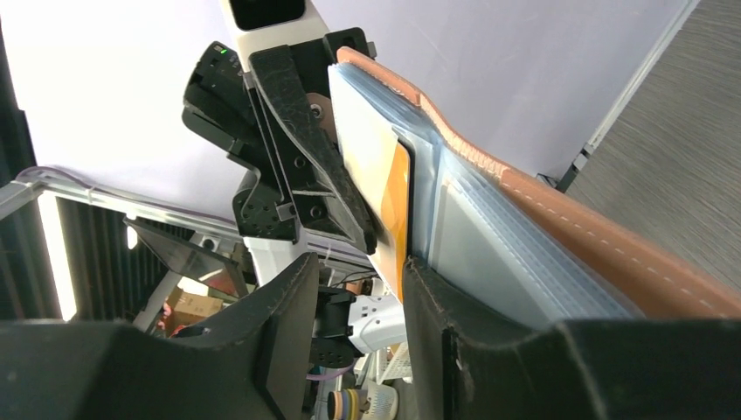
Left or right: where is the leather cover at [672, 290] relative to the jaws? right
